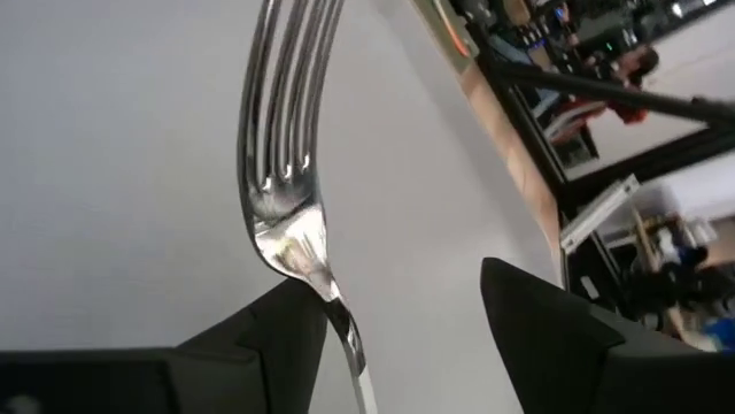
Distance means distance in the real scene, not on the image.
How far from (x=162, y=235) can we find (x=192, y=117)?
4.8cm

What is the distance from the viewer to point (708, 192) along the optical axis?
11.686ft

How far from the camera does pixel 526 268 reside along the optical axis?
1.138ft

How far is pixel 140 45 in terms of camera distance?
13.2cm

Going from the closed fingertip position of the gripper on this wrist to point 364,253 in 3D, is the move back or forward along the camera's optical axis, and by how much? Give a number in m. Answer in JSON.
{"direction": "forward", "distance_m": 0.073}

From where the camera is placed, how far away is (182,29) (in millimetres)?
149

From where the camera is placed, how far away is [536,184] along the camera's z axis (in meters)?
0.522

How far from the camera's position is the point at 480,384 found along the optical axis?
0.216m

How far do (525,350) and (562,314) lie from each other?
1.6 centimetres

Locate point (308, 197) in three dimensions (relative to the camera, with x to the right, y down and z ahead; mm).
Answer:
(-14, -3, 85)

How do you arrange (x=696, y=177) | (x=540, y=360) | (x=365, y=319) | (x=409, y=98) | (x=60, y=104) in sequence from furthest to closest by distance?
(x=696, y=177) > (x=409, y=98) > (x=365, y=319) > (x=60, y=104) > (x=540, y=360)

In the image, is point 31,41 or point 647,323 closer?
point 31,41

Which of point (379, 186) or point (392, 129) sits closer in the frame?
point (379, 186)

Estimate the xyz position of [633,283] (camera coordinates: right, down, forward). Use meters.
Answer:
(0.464, 0.128, 0.651)

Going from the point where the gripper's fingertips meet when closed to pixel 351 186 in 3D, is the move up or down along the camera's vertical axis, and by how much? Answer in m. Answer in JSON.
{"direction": "up", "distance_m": 0.032}

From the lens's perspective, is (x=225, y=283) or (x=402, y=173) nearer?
(x=225, y=283)

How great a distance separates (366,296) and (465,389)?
8.6 centimetres

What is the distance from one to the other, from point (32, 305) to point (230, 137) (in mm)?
83

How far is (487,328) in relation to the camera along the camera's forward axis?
249mm

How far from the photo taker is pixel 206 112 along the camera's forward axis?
0.467 feet

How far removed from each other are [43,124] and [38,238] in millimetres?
33

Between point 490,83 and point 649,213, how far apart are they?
429.0cm

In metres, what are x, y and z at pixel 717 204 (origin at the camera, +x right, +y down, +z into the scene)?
(3.380, -0.068, 3.593)

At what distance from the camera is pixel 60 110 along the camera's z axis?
104 millimetres

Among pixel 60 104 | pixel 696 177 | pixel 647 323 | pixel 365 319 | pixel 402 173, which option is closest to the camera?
pixel 60 104

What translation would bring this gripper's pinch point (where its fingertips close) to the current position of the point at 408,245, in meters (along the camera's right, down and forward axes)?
(0.011, 0.001, 0.104)

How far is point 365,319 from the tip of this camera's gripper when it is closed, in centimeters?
6.5
